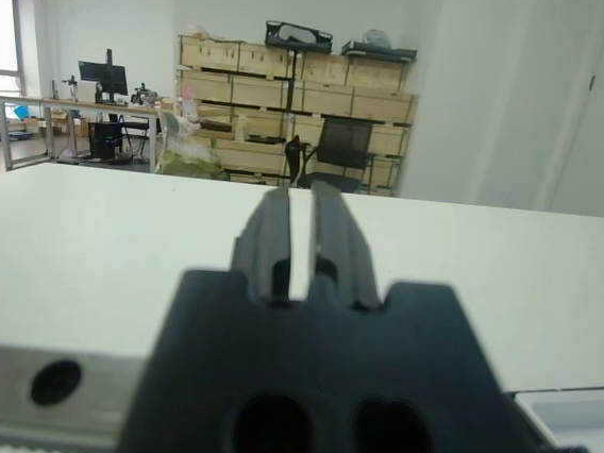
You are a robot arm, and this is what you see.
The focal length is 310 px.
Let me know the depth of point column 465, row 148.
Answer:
It's about 2.49 m away.
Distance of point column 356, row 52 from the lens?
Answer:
I'd say 2.41 m.
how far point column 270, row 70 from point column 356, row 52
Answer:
Somewhere around 0.69 m.
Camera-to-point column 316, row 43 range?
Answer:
Point column 316, row 43 sits about 2.36 m away.
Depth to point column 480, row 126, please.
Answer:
About 2.43 m.
